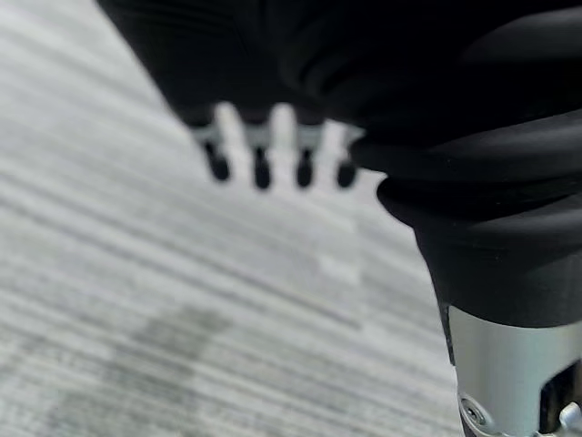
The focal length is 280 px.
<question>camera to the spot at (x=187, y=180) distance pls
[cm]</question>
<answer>Around 39.7 cm.</answer>
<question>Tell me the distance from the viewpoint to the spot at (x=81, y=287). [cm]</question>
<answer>Around 26.4 cm.</answer>
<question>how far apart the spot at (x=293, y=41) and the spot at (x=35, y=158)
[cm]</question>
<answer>Around 39.1 cm.</answer>
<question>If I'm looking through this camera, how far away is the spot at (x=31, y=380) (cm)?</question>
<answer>Around 21.0 cm.</answer>
